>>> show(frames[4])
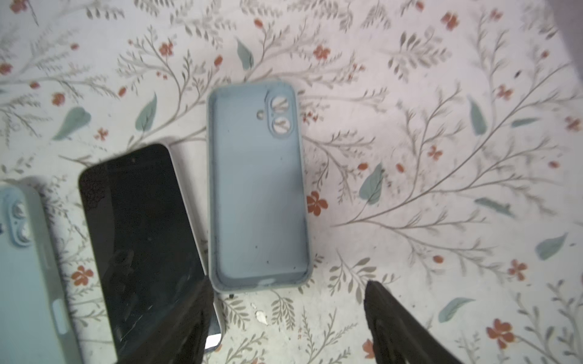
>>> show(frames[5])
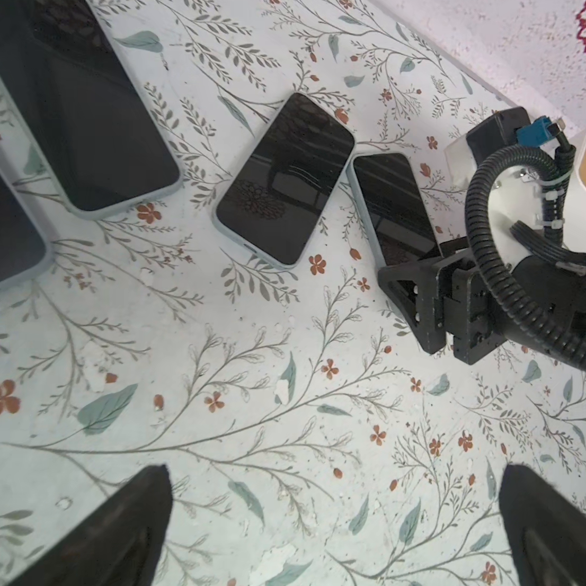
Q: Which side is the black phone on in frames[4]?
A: left
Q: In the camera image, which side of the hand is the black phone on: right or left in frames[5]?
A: right
